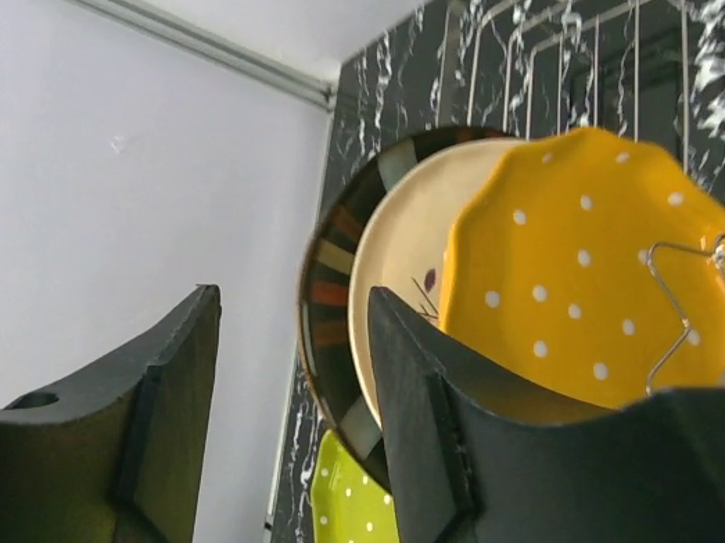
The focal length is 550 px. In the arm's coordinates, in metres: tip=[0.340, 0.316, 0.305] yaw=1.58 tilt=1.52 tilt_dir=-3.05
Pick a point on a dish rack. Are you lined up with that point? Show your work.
Dish rack: pixel (603, 24)
Going straight down, the gripper lands: right of the image
Offset right in the image ≈ 0.013 m (as if seen from straight overhead; perspective puts the point's pixel left of the landing spot)
Offset up in the image ≈ 0.318 m
Image right, in the arm's axes = (cos(yaw), sin(yaw)) = (cos(1.58), sin(1.58)) = (-0.009, 1.000)
Image up, in the arm's axes = (-sin(yaw), cos(yaw)) = (-1.000, -0.009)
Move = offset right × image right + offset up × image up = 0.013 × (-0.009, 1.000) + 0.318 × (-1.000, -0.009) = (-0.318, 0.010) m
Target = tip + move = (0.340, 0.316) + (-0.318, 0.010) = (0.022, 0.326) m
Distance to move = √((-0.318)² + 0.010²) = 0.318 m
Lined up (within 0.02 m)? 0.318 ≥ 0.02, so no
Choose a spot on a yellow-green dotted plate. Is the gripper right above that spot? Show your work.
Yellow-green dotted plate: pixel (354, 515)
Going straight down, the gripper lands: right of the image
Offset right in the image ≈ -0.339 m
Offset up in the image ≈ -0.002 m
Image right, in the arm's axes = (cos(yaw), sin(yaw)) = (cos(1.58), sin(1.58)) = (-0.009, 1.000)
Image up, in the arm's axes = (-sin(yaw), cos(yaw)) = (-1.000, -0.009)
Move = offset right × image right + offset up × image up = -0.339 × (-0.009, 1.000) + (-0.002) × (-1.000, -0.009) = (0.005, -0.339) m
Target = tip + move = (0.340, 0.316) + (0.005, -0.339) = (0.345, -0.023) m
Distance to move = √(0.005² + (-0.339)²) = 0.339 m
Lined up (within 0.02 m)? 0.339 ≥ 0.02, so no
